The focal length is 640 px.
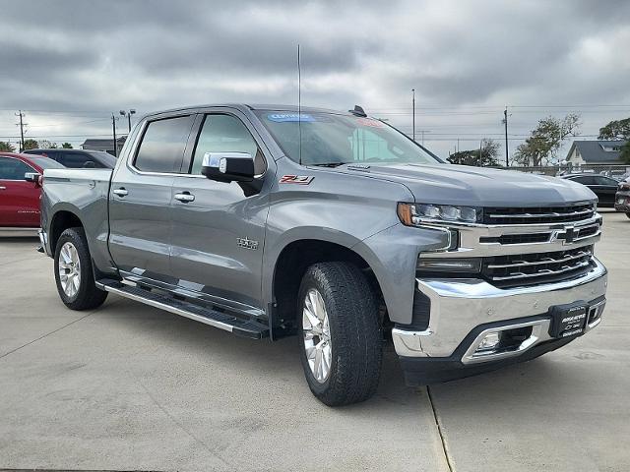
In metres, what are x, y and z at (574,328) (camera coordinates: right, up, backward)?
(1.45, -0.52, -3.60)

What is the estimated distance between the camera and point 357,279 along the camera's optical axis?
3.62m

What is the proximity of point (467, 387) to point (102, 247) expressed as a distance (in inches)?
134

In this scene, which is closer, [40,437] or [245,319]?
[40,437]

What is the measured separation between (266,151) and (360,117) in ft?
4.28

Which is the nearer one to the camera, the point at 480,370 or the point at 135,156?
the point at 480,370

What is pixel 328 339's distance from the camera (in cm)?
367

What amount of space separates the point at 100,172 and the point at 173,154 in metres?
1.18

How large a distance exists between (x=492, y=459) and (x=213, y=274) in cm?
224

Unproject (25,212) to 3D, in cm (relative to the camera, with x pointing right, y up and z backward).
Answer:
(-527, 42, -1170)

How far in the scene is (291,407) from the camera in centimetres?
382

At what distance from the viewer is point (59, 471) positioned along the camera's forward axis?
3033 mm

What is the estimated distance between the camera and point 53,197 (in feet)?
21.1

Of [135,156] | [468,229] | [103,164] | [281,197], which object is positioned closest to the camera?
[468,229]

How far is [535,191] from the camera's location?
350 cm

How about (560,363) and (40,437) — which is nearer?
(40,437)

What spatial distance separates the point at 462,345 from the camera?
326 cm

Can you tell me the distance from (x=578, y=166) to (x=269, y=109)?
66504 millimetres

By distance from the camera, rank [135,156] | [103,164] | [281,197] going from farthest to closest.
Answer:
[103,164] → [135,156] → [281,197]

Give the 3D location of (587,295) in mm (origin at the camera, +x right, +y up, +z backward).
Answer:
(1570, -343, -3713)

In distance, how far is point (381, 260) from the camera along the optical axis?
3.34 m

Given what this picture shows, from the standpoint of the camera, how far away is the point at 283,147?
4.23 metres

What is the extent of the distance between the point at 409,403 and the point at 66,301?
3.93 meters
